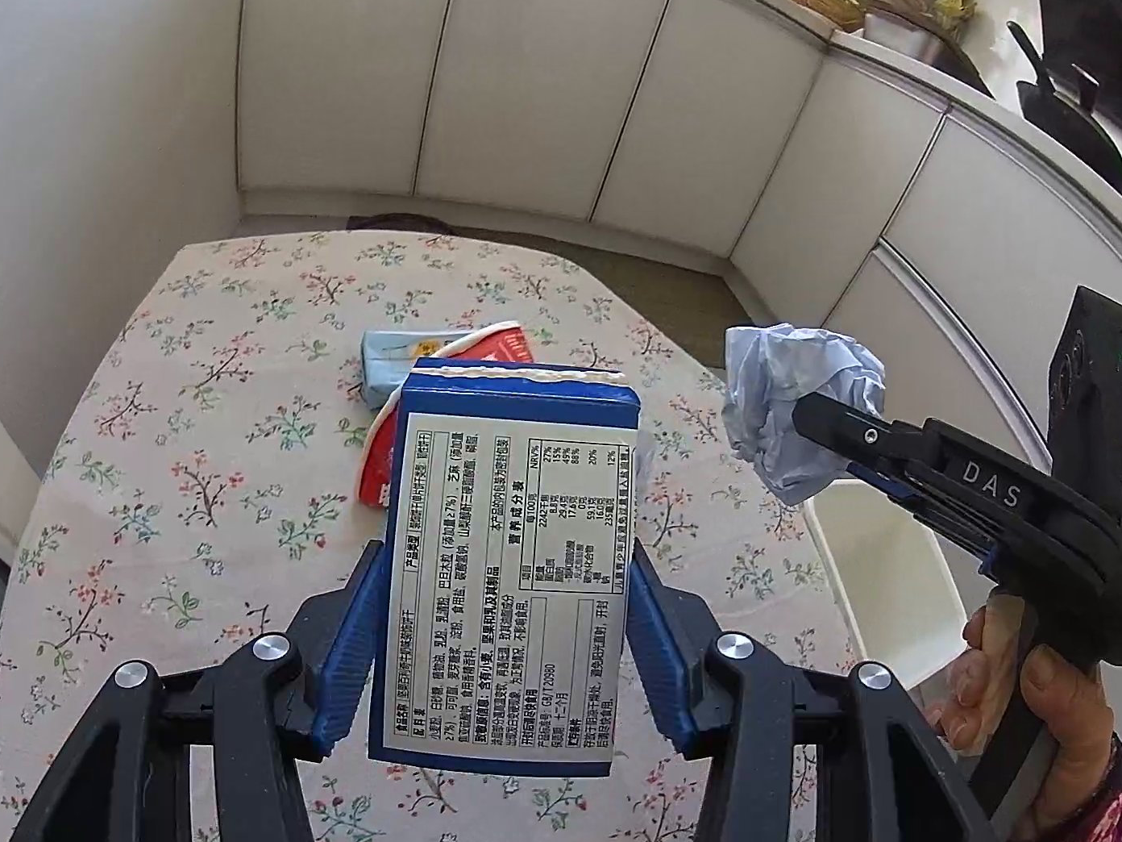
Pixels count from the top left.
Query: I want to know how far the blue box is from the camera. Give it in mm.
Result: 104 mm
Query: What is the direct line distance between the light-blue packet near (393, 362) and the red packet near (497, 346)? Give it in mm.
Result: 91 mm
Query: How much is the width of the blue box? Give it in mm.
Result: 53 mm
